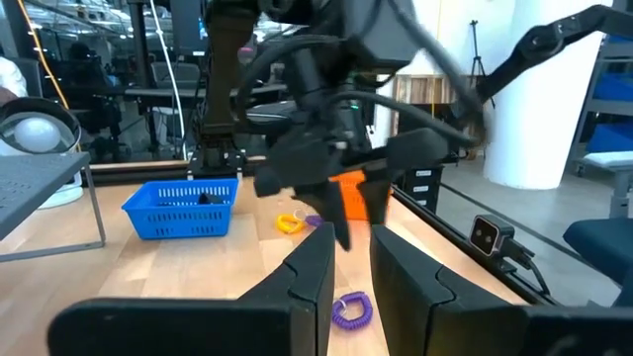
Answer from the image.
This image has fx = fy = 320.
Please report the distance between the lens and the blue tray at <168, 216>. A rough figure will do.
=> Roughly 45 centimetres.
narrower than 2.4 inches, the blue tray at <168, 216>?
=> No.
